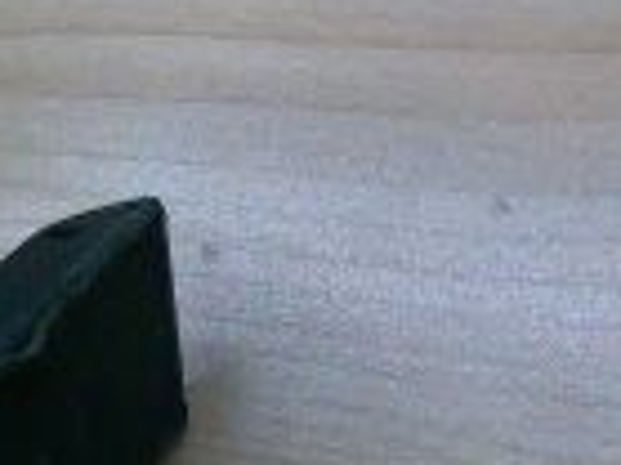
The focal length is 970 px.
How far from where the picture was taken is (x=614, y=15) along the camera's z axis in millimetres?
121

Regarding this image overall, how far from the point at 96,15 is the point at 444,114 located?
0.156ft

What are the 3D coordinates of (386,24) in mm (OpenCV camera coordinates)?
(10, -27, 125)

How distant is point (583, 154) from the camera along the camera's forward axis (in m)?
0.112

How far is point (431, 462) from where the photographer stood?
0.099 m

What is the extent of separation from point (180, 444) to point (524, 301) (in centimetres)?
3.9

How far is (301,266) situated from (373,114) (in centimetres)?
2.2

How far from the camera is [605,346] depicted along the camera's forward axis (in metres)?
0.101

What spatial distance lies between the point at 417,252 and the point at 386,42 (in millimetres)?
30

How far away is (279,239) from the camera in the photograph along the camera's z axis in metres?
0.113

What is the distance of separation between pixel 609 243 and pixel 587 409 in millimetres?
20

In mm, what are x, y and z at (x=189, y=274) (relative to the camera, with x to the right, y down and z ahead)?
(-13, 5, 112)

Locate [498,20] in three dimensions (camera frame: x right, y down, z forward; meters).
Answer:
(0.024, -0.027, 0.123)

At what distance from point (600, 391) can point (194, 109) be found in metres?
0.059

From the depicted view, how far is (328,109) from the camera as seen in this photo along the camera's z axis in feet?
0.393

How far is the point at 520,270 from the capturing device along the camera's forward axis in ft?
0.350

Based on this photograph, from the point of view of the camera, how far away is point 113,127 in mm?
123

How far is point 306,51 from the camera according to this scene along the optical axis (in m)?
0.124
